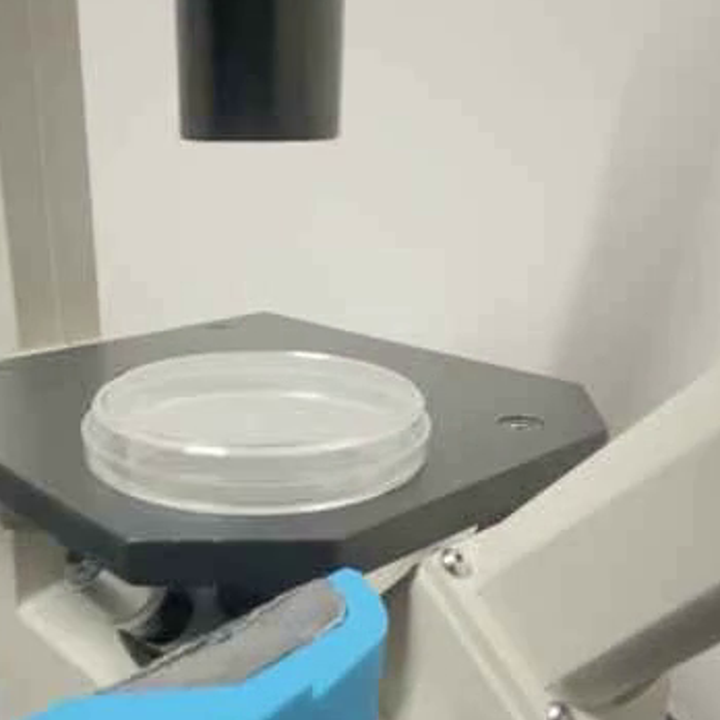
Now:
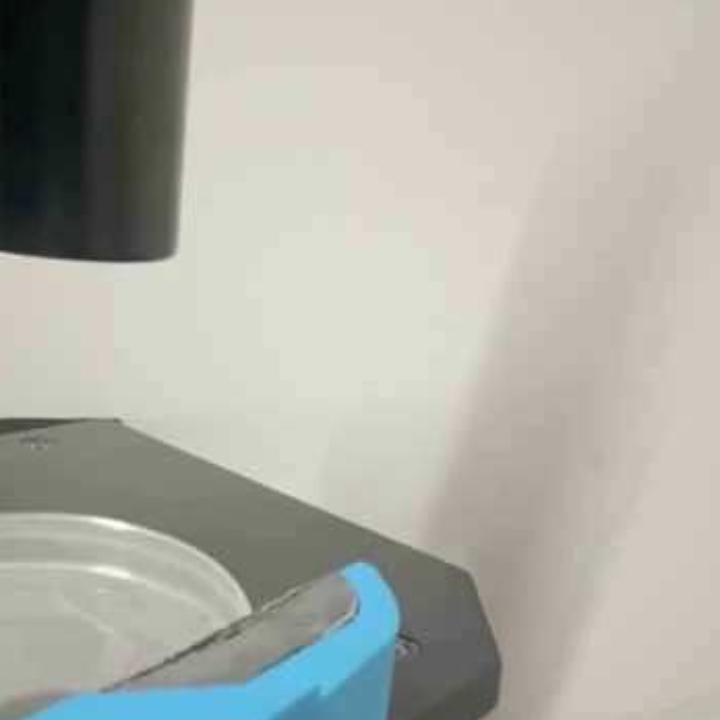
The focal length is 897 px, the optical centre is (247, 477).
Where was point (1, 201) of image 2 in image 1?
[216, 98]
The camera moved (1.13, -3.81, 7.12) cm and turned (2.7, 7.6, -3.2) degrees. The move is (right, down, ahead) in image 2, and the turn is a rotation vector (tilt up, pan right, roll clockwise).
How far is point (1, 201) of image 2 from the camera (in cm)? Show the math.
Match in image 1: (216, 98)
Lens distortion: small
With the camera's turn undone = (216, 98) rotated by (-2.7, -7.6, 3.2) degrees = (117, 138)
Parallax in x = 117 − 1 = 116 px
Pixels from centre = 117 − 247 = -130 px
Depth = (focal length × move right − pixels from centre × move ahead) ÷ parallax = (897 × 1.13 − (-130) × 7.12) ÷ 116 = (1013.61 − (-925.6)) ÷ 116 = 1939.21 ÷ 116 = 16.7 cm
